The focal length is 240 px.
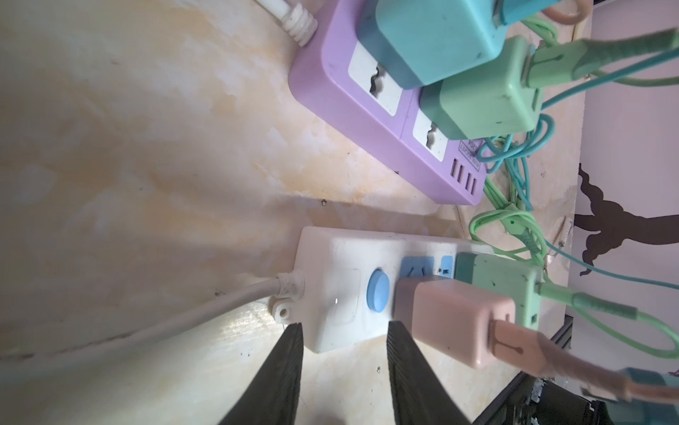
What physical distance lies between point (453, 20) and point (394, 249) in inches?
3.83

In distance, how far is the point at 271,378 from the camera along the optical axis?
0.065 metres

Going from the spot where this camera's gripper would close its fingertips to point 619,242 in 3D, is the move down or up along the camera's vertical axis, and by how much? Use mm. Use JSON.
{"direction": "down", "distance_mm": 35}

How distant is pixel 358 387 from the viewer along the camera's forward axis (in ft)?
0.532

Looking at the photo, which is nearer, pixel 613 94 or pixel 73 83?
pixel 73 83

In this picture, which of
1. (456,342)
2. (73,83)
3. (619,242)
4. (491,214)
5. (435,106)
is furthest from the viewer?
(619,242)

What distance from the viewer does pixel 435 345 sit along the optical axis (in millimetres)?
111

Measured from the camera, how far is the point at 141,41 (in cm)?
8.5

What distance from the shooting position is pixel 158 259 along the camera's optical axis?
92 millimetres

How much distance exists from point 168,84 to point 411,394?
12.7 centimetres

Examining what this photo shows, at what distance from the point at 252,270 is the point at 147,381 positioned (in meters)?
0.052

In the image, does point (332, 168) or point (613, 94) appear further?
point (613, 94)

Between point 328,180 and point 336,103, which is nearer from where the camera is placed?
point 336,103

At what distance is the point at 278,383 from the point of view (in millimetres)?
64

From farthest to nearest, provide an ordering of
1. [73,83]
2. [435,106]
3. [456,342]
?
[435,106], [456,342], [73,83]

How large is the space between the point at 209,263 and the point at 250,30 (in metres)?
0.098

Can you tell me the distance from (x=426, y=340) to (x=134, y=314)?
0.123m

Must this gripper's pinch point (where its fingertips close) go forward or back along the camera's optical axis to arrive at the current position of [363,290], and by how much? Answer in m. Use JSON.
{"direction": "forward", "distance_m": 0.024}

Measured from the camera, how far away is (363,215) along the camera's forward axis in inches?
6.07

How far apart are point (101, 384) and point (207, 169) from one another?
81 millimetres

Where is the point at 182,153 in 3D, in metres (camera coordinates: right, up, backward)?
(-0.064, 0.018, -0.095)

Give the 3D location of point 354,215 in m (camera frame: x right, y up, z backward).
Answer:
(0.007, -0.008, -0.150)

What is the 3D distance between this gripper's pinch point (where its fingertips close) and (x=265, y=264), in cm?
5.0

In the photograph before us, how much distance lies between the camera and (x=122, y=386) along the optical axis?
8.8 cm

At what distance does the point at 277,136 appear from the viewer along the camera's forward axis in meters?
0.117

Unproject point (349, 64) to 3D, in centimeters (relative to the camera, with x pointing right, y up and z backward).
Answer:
(0.3, 5.6, -10.4)

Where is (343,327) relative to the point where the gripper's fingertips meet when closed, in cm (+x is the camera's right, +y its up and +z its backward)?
(0.1, -0.4, -1.8)
